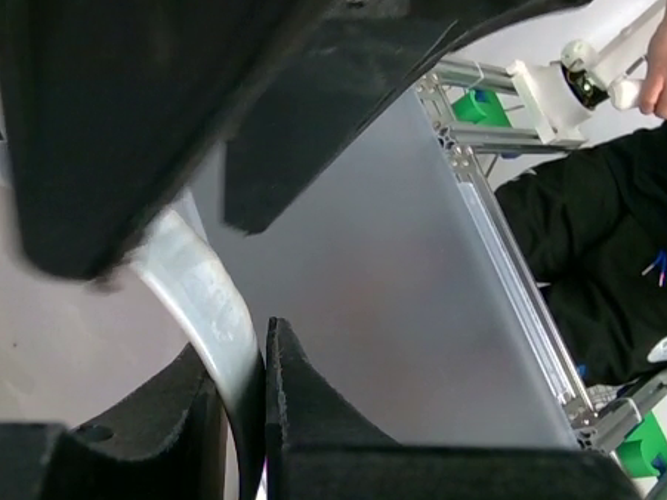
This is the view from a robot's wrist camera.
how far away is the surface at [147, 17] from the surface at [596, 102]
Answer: I'd say 1.045 m.
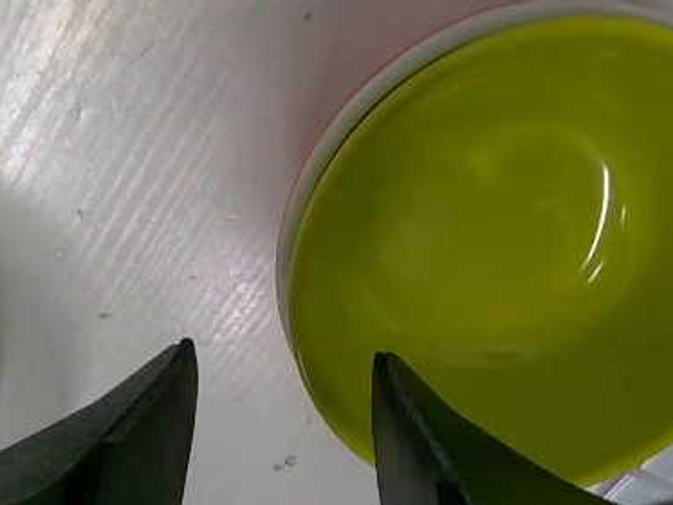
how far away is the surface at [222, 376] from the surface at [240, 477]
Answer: I'd say 0.044 m.
